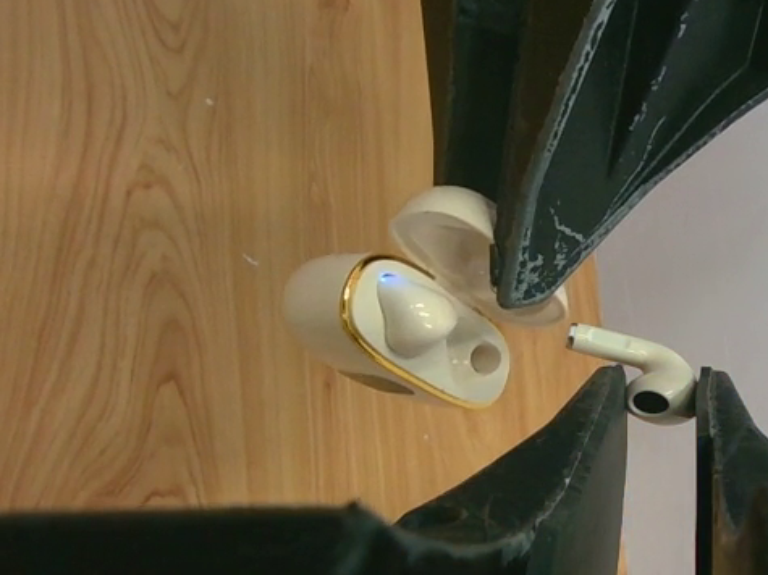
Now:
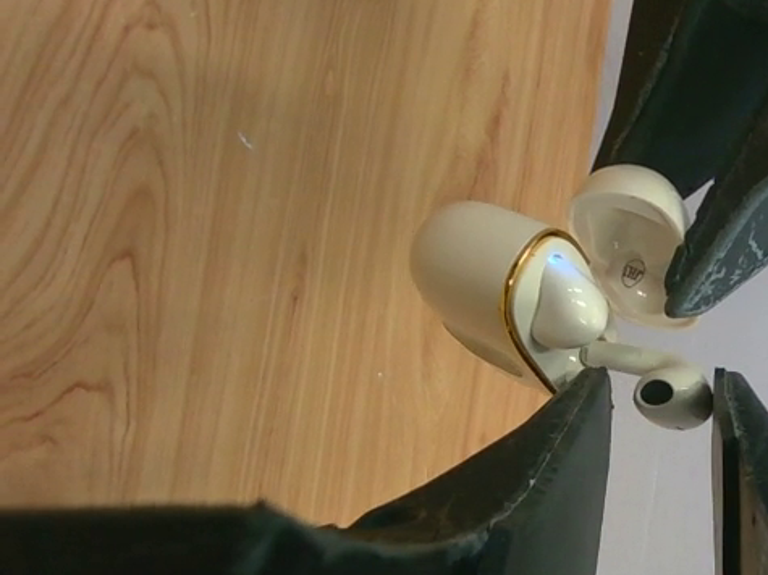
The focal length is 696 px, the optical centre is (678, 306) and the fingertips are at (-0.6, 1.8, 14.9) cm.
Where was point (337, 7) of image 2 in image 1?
[306, 127]
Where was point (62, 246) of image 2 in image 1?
[115, 381]
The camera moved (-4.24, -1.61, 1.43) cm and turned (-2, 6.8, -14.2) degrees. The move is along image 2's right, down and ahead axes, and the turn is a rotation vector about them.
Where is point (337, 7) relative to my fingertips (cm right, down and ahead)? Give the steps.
Match in image 1: (306, 127)
Lens distortion: small
Corrected for the turn = (306, 127) rotated by (2, -6.8, 14.2) degrees = (253, -17)
Shift in x = 253 - 337 = -84 px
Pixels from centre = 253 - 678 = -425 px
Depth = (focal length * move right - pixels from centre * move ahead) / shift = (696 * (-4.24) - (-425) * 1.43) / (-84) = (-2951.04 - (-607.75)) / (-84) = -2343.29 / (-84) = 27.9 cm
Right of the camera: about -13.8 cm
Down from the camera: about -12.1 cm
From the fingertips = (right, down, depth) - fingertips = (-13.8, -12.1, 27.9) - (-0.6, 1.8, 14.9) = (-13.2, -13.9, 13.0) cm
Between the fingers? no
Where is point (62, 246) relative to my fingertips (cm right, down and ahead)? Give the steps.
Match in image 1: (115, 381)
Lens distortion: small
Corrected for the turn = (115, 381) rotated by (2, -6.8, 14.2) degrees = (-35, 197)
Shift in x = -35 - 62 = -97 px
Pixels from centre = -35 - 678 = -713 px
Depth = (focal length * move right - pixels from centre * move ahead) / shift = (696 * (-4.24) - (-713) * 1.43) / (-97) = (-2951.04 - (-1019.59)) / (-97) = -1931.45 / (-97) = 19.9 cm
Right of the camera: about -17.8 cm
Down from the camera: about -1.7 cm
From the fingertips = (right, down, depth) - fingertips = (-17.8, -1.7, 19.9) - (-0.6, 1.8, 14.9) = (-17.2, -3.5, 5.0) cm
Between the fingers? no
